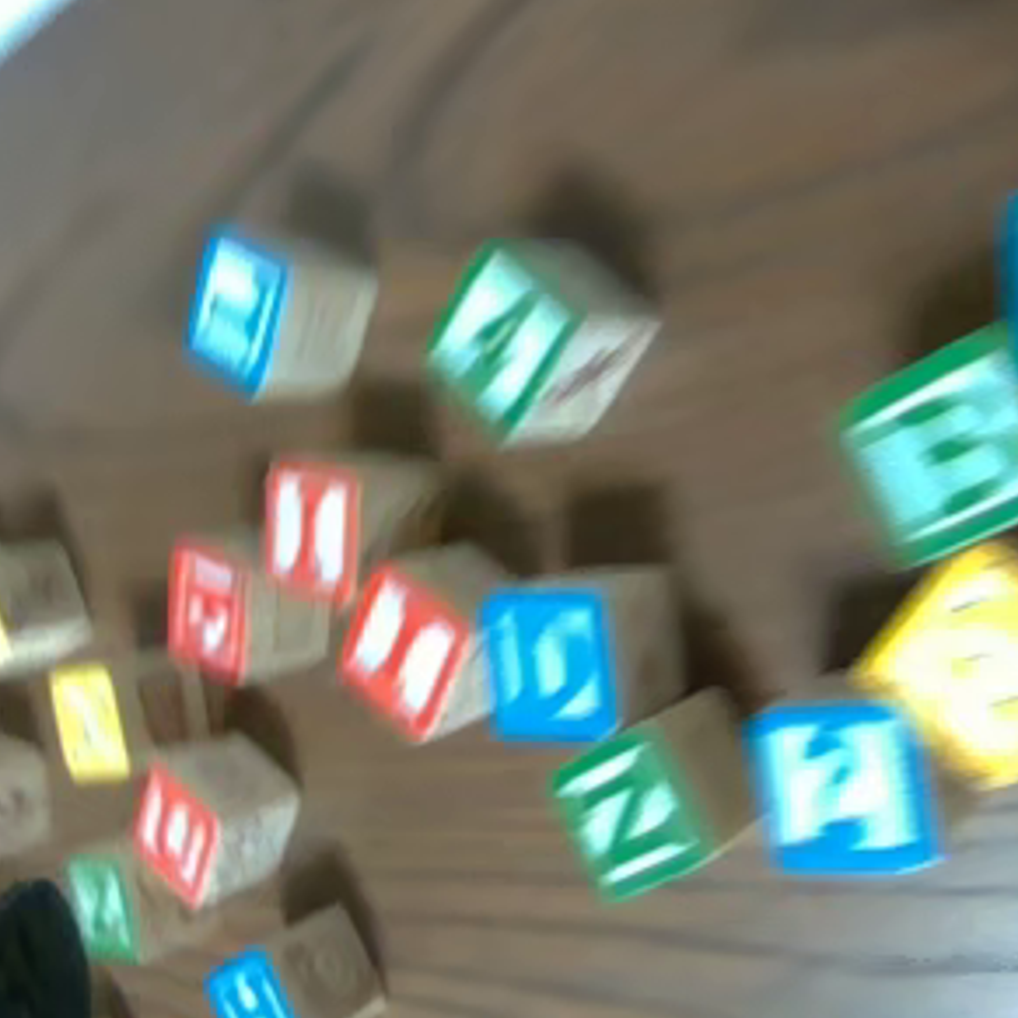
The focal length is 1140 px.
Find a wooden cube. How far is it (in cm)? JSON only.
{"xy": [540, 337], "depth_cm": 22.5}
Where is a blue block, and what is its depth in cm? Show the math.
Pixel: (844, 778)
Endpoints: (835, 704), (852, 871)
Span in the image = sqrt((852 - 835)**2 + (871 - 704)**2) = 168 px
Actual span ~ 3.0 cm
Distance = focal length * actual span / span in the image = 1140 * 3.0 / 168 = 20.4 cm
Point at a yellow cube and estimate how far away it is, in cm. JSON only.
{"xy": [991, 659], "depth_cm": 18.5}
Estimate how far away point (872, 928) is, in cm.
23.4
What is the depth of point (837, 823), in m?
0.20
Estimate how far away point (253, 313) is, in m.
0.27
